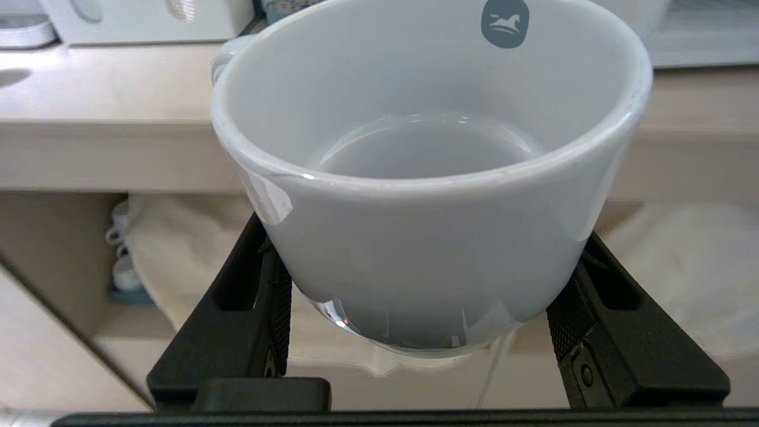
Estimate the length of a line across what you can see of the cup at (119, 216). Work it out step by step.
Actual size ≈ 10.0 cm
Edges: (112, 245), (124, 201)
Apparent size = √((124 - 112)² + (245 - 201)²) = 46 px
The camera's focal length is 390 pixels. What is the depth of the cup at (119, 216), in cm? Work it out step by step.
Distance from the camera = focal length × actual size / apparent size = 390 × 10.0 / 46 = 84.8 cm
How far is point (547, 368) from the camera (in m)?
0.76
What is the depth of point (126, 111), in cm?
43.8
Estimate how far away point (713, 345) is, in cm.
72.3
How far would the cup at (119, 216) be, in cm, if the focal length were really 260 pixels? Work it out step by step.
Distance from the camera = focal length × actual size / apparent size = 260 × 10.0 / 46 = 56.5 cm
